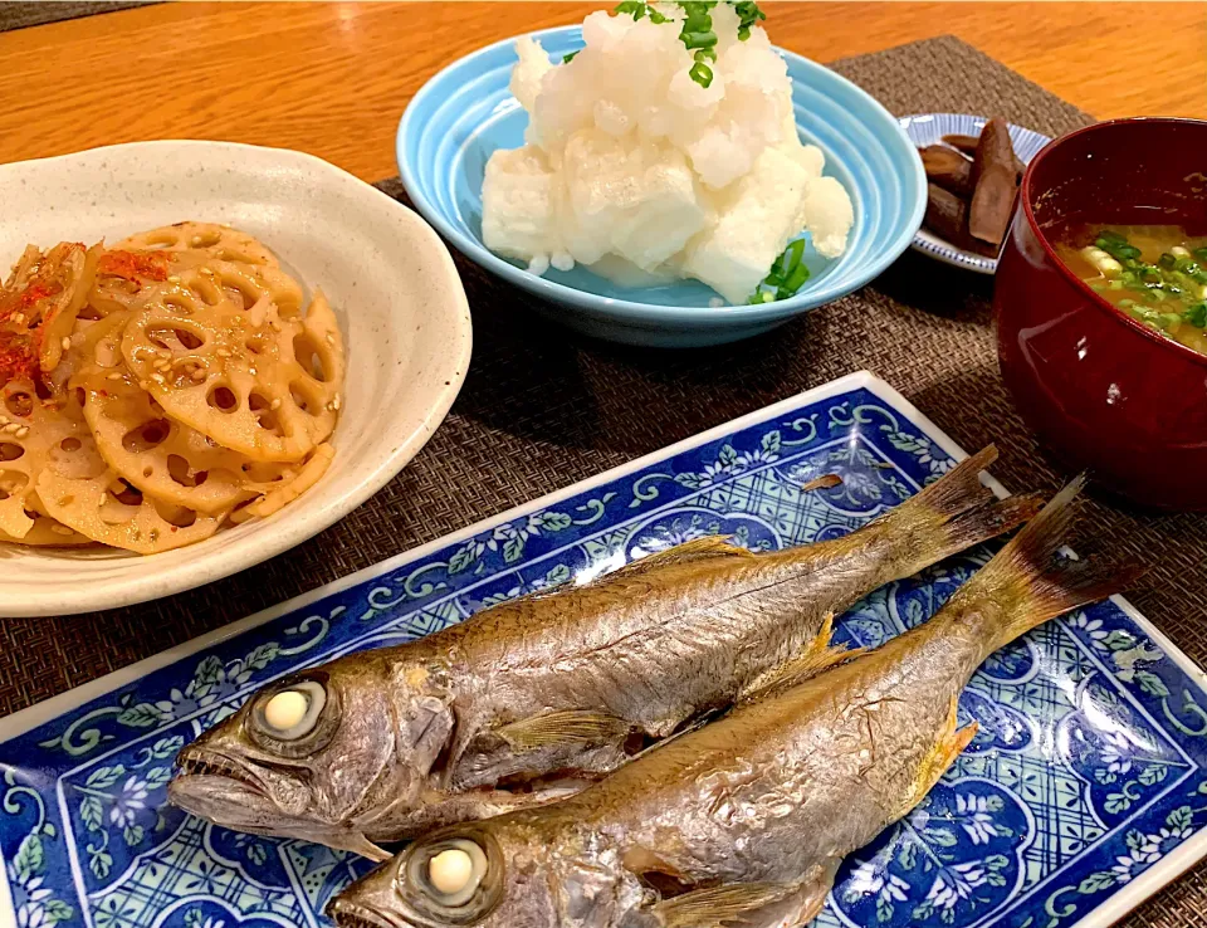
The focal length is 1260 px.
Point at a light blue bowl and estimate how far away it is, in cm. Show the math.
Pixel: (684, 306)
Edge pixels: (401, 174), (918, 226)
Apparent size = sqrt((918 - 401)**2 + (226 - 174)**2) = 520 px
Real size ~ 14.3 cm
Distance from the camera = focal length * real size / apparent size = 1260 * 14.3 / 520 = 34.6 cm
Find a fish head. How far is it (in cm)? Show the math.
Pixel: (299, 756)
Edge pixels: (184, 809), (395, 713)
Apparent size = sqrt((395 - 184)**2 + (809 - 713)**2) = 232 px
Real size ~ 4.2 cm
Distance from the camera = focal length * real size / apparent size = 1260 * 4.2 / 232 = 22.8 cm
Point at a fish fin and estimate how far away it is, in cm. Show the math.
Pixel: (1041, 575)
Edge pixels: (948, 607), (1084, 484)
Apparent size = sqrt((1084 - 948)**2 + (607 - 484)**2) = 183 px
Real size ~ 4.0 cm
Distance from the camera = focal length * real size / apparent size = 1260 * 4.0 / 183 = 27.5 cm
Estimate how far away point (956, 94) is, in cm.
47.2
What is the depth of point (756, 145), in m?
0.31
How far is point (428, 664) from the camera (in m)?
0.24
